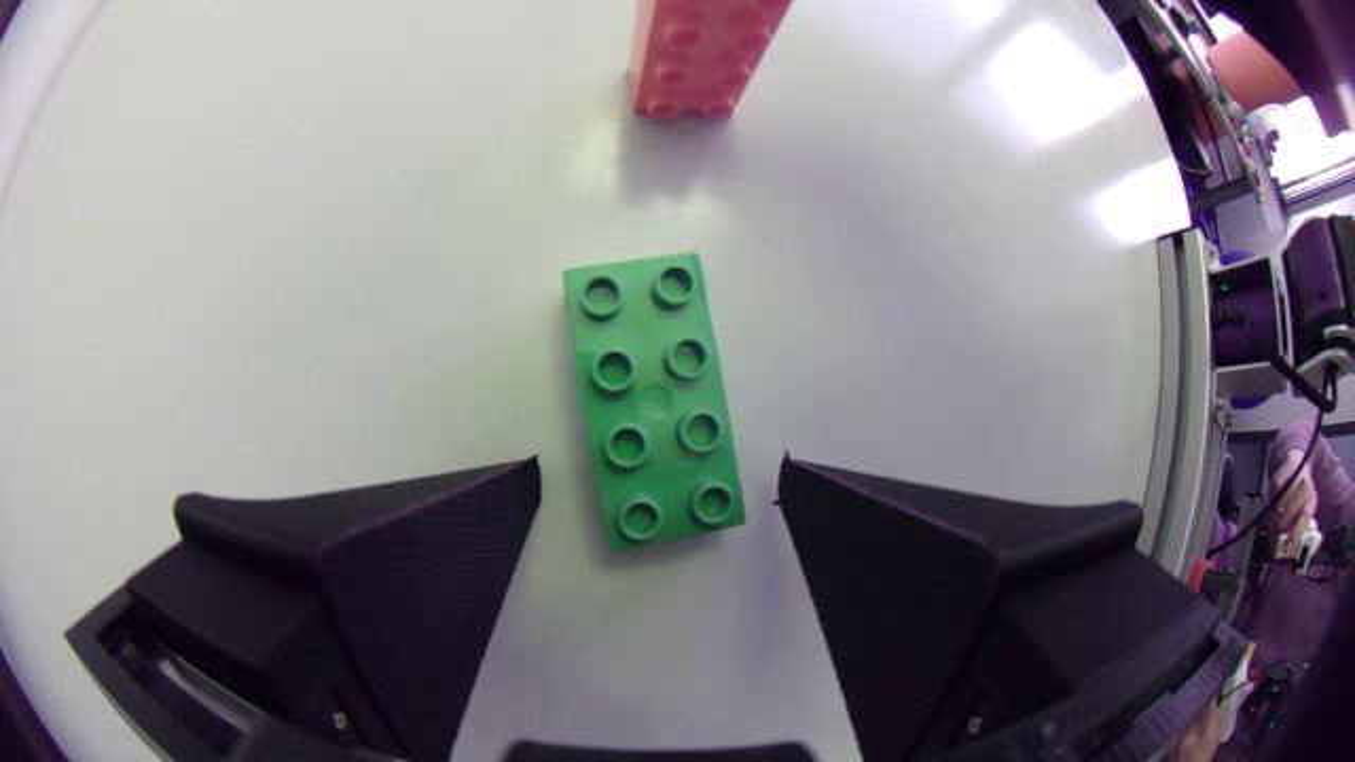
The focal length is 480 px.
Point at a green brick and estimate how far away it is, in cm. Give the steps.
Location: (646, 356)
Edges: (627, 263), (677, 536)
Apparent size = sqrt((677 - 627)^2 + (536 - 263)^2) = 278 px
Real size ≈ 6.1 cm
Distance = focal length * real size / apparent size = 480 * 6.1 / 278 = 10.5 cm
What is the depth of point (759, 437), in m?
0.124
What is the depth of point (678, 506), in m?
0.100
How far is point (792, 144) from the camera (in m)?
0.137
